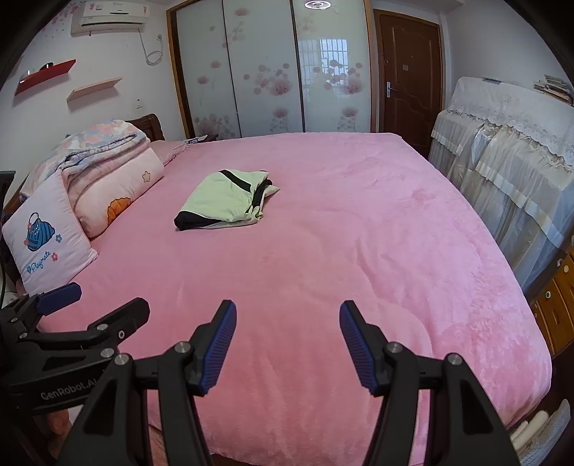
1. What is the distance between the camera and the spot at pixel 158,196? Report lengths in inches.
Somewhere near 34.3 inches.
2. Can you tell how far the spot at pixel 395,357 is from the camera? Report lengths in inches.
It's 2.7 inches away.
3. Compute the depth of the spot at pixel 169,172 in camera coordinates. Report lengths in inches.
Looks like 44.6 inches.
4. How far away from the viewer does the spot at pixel 161,118 sit? Report lengths in inches.
Roughly 66.5 inches.
5. Could you estimate how far the spot at pixel 284,426 is from the camera? Report lengths in inches.
Estimated at 9.0 inches.
6. Who's farther from the camera here, the spot at pixel 100,251 or the spot at pixel 388,348?
The spot at pixel 100,251 is the more distant one.
7. Can you estimate how far the spot at pixel 161,118 is from the spot at pixel 395,357? Report lengths in inches.
It's about 97.9 inches.
